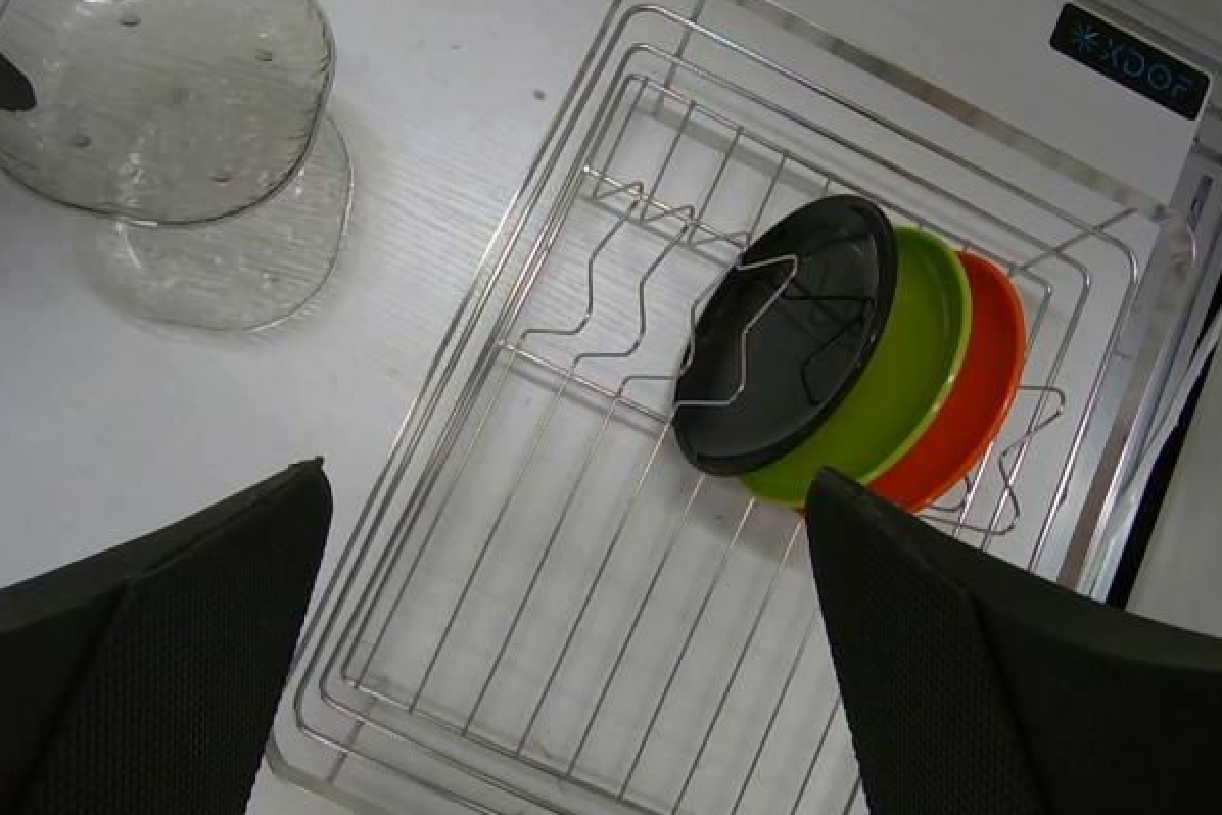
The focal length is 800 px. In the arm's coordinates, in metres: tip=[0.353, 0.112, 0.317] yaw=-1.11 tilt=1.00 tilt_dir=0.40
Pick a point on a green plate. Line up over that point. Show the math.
Green plate: pixel (881, 417)
Going straight down, the gripper lands at: (534, 480)
Offset right in the picture ≈ 0.147 m
Offset up in the picture ≈ 0.029 m
Picture right, in the arm's axes = (cos(yaw), sin(yaw)) = (cos(-1.11), sin(-1.11)) = (0.445, -0.896)
Picture up, in the arm's axes = (-sin(yaw), cos(yaw)) = (0.896, 0.445)
Move = offset right × picture right + offset up × picture up = 0.147 × (0.445, -0.896) + 0.029 × (0.896, 0.445) = (0.091, -0.119) m
New position = tip + move = (0.353, 0.112) + (0.091, -0.119) = (0.444, -0.007) m
Distance to move = √(0.091² + (-0.119)²) = 0.150 m
Lined up to begin with (within 0.02 m)? 0.150 ≥ 0.02, so no
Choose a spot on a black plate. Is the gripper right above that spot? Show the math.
Black plate: pixel (814, 340)
Going straight down, the gripper lands at: (534, 480)
Offset right in the picture ≈ 0.127 m
Offset up in the picture ≈ 0.067 m
Picture right, in the arm's axes = (cos(yaw), sin(yaw)) = (cos(-1.11), sin(-1.11)) = (0.445, -0.896)
Picture up, in the arm's axes = (-sin(yaw), cos(yaw)) = (0.896, 0.445)
Move = offset right × picture right + offset up × picture up = 0.127 × (0.445, -0.896) + 0.067 × (0.896, 0.445) = (0.117, -0.084) m
New position = tip + move = (0.353, 0.112) + (0.117, -0.084) = (0.470, 0.028) m
Distance to move = √(0.117² + (-0.084)²) = 0.144 m
Lined up (within 0.02 m)? 0.144 ≥ 0.02, so no
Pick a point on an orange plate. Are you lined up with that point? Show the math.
Orange plate: pixel (969, 421)
Going straight down, the gripper lands at: (534, 480)
Offset right in the picture ≈ 0.178 m
Offset up in the picture ≈ 0.026 m
Picture right, in the arm's axes = (cos(yaw), sin(yaw)) = (cos(-1.11), sin(-1.11)) = (0.445, -0.896)
Picture up, in the arm's axes = (-sin(yaw), cos(yaw)) = (0.896, 0.445)
Move = offset right × picture right + offset up × picture up = 0.178 × (0.445, -0.896) + 0.026 × (0.896, 0.445) = (0.103, -0.148) m
New position = tip + move = (0.353, 0.112) + (0.103, -0.148) = (0.456, -0.036) m
Distance to move = √(0.103² + (-0.148)²) = 0.180 m
Lined up (within 0.02 m)? 0.180 ≥ 0.02, so no
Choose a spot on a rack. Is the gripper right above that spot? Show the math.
Rack: pixel (565, 646)
Going straight down, the gripper lands at: (534, 480)
Offset right in the picture ≈ 0.019 m
Offset up in the picture ≈ -0.091 m
Picture right, in the arm's axes = (cos(yaw), sin(yaw)) = (cos(-1.11), sin(-1.11)) = (0.445, -0.896)
Picture up, in the arm's axes = (-sin(yaw), cos(yaw)) = (0.896, 0.445)
Move = offset right × picture right + offset up × picture up = 0.019 × (0.445, -0.896) + (-0.091) × (0.896, 0.445) = (-0.073, -0.058) m
New position = tip + move = (0.353, 0.112) + (-0.073, -0.058) = (0.280, 0.054) m
Distance to move = √((-0.073)² + (-0.058)²) = 0.093 m
Lined up (within 0.02 m)? 0.093 ≥ 0.02, so no
